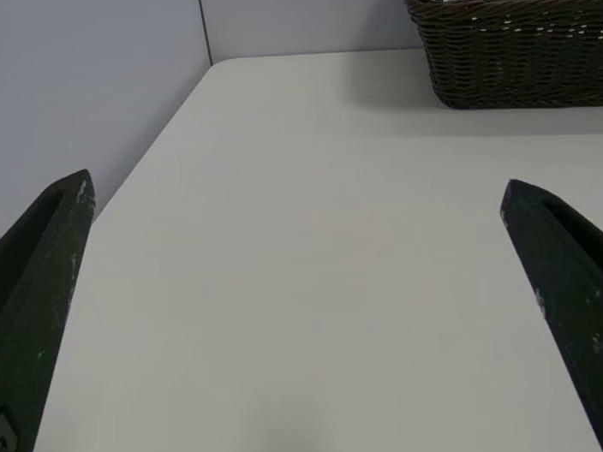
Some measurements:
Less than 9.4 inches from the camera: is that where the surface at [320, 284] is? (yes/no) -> No
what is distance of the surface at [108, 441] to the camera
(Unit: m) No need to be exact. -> 0.26 meters
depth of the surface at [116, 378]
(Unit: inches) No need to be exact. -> 11 inches
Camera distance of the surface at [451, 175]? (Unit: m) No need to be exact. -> 0.41 meters
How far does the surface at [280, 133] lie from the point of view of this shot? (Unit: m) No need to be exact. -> 0.49 meters
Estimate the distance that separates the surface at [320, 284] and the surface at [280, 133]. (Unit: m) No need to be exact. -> 0.20 meters
